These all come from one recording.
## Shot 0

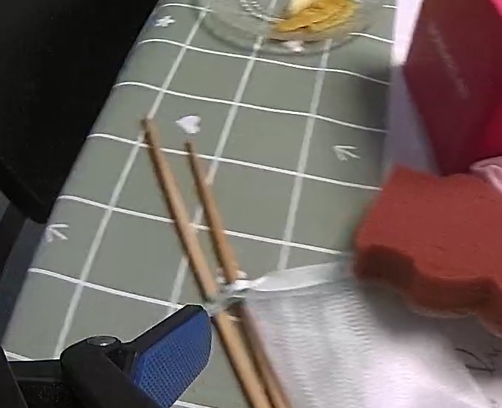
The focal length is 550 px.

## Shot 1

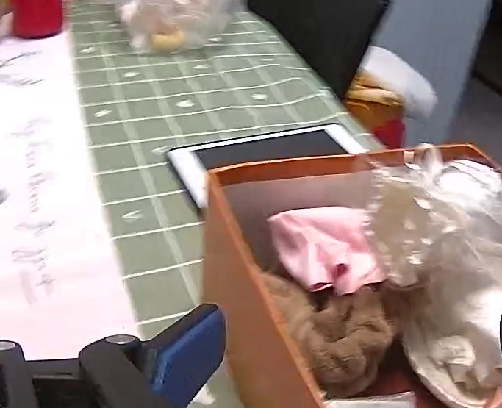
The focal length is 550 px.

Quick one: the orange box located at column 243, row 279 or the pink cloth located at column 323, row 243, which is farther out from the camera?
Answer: The more distant is the pink cloth.
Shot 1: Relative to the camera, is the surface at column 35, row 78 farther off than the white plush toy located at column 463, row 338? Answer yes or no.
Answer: yes
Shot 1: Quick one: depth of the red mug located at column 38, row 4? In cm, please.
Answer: Estimated at 72.7 cm.
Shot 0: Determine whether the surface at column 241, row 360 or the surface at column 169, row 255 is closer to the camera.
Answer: Closer: the surface at column 241, row 360
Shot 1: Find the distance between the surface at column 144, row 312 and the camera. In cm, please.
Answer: I'd say 38.9 cm.
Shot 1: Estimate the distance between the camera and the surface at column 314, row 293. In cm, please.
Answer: That's 32.4 cm.
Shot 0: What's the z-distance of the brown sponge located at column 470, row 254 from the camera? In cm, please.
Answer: Close to 23.2 cm.
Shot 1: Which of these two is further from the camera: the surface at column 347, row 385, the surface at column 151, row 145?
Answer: Probably the surface at column 151, row 145.
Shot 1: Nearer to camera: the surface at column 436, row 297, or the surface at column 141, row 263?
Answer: The surface at column 436, row 297, it seems.
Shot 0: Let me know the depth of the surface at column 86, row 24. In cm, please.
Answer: 35.3 cm or so.
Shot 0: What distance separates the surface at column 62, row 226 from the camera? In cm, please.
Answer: Looks like 28.9 cm.
